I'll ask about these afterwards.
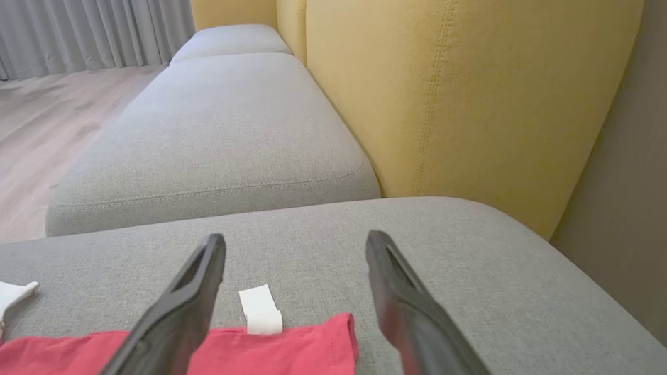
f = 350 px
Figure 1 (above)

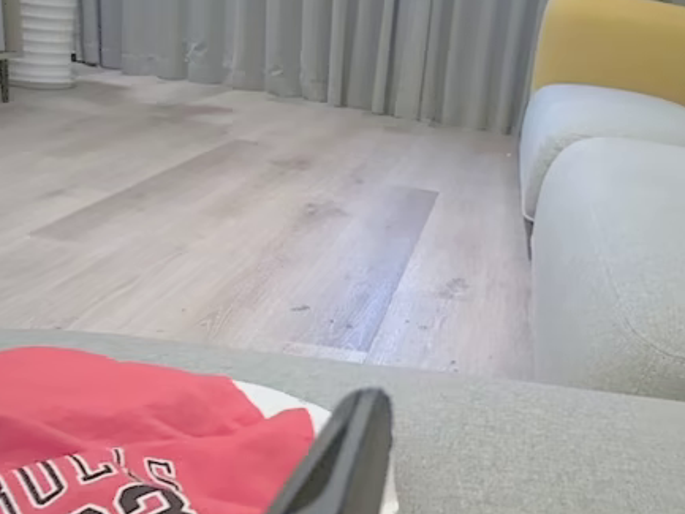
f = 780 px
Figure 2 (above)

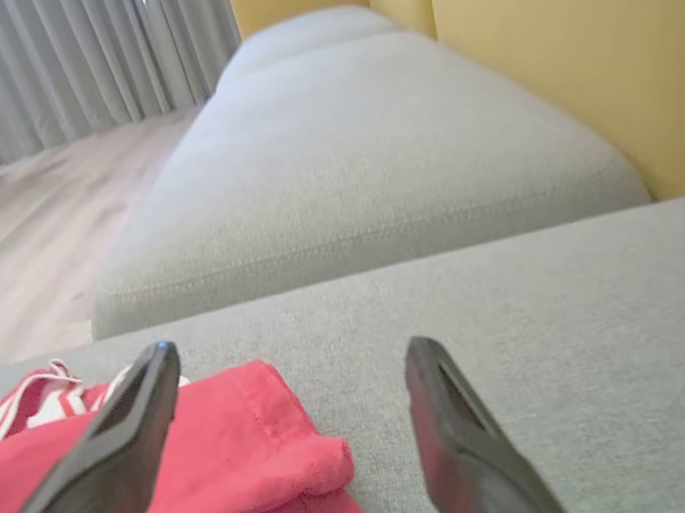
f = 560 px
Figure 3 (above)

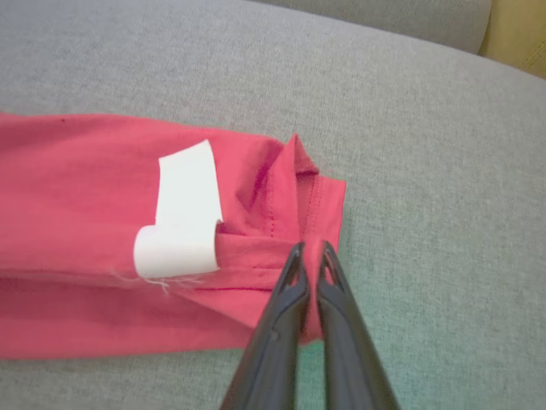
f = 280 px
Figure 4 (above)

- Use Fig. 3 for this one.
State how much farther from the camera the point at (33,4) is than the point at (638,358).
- 2.96 meters
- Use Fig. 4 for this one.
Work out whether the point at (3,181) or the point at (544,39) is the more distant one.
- the point at (544,39)
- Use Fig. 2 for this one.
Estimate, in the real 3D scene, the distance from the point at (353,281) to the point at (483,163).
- 1.40 meters
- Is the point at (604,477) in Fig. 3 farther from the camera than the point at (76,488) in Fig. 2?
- no
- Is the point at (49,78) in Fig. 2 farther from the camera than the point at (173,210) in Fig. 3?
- yes
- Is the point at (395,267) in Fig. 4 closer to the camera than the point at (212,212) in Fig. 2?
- yes
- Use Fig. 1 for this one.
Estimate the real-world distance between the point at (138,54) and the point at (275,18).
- 1.55 meters
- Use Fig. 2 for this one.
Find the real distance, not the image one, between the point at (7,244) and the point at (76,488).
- 1.50 meters
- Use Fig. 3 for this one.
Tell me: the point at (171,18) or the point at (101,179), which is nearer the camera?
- the point at (101,179)
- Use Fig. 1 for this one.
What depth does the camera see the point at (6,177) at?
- 1.25 meters
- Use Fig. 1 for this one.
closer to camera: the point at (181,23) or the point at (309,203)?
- the point at (309,203)
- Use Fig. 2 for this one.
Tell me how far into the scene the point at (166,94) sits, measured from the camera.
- 3.42 meters
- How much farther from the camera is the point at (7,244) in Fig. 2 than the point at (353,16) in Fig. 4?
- 1.31 meters
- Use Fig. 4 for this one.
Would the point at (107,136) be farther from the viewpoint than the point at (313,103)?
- no
